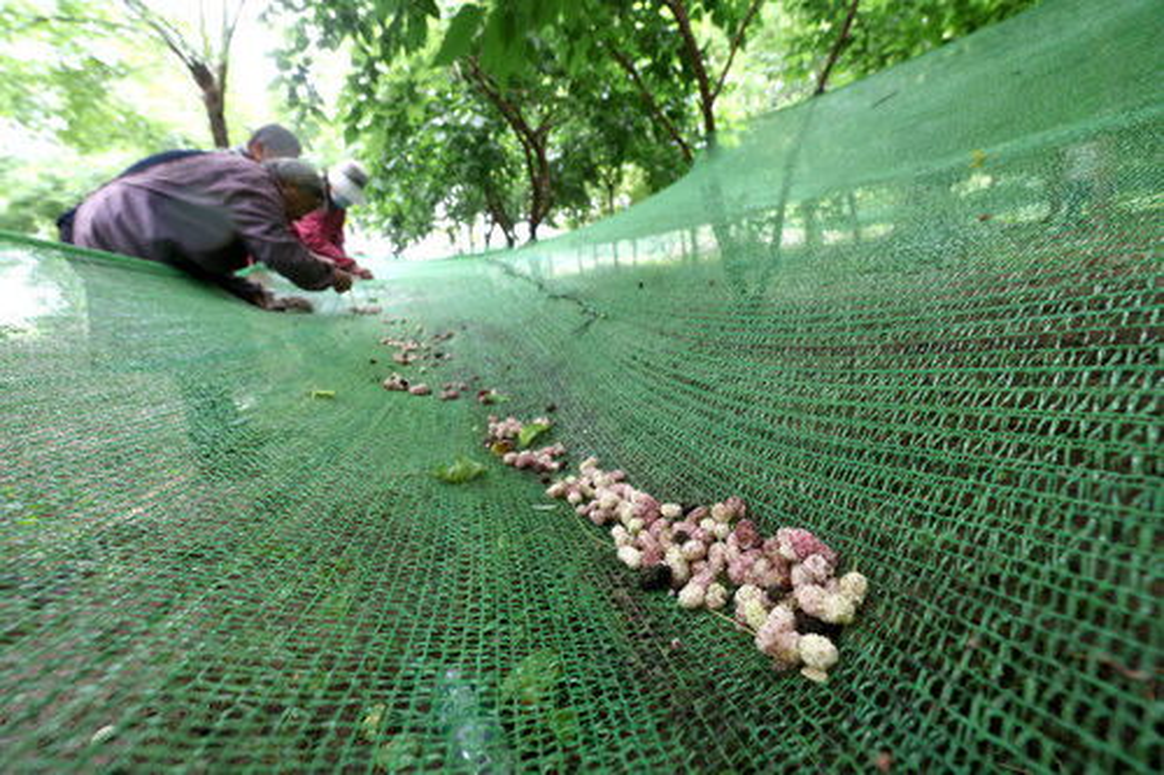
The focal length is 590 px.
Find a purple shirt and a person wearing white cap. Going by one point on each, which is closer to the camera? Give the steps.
Purple shirt: pixel (201, 219), depth: about 188.8 cm
Person wearing white cap: pixel (336, 217), depth: about 324.0 cm
Depths: 188.8 < 324.0
Answer: purple shirt
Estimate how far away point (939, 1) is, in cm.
205.2
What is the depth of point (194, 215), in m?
1.883
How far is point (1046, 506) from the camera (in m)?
0.752
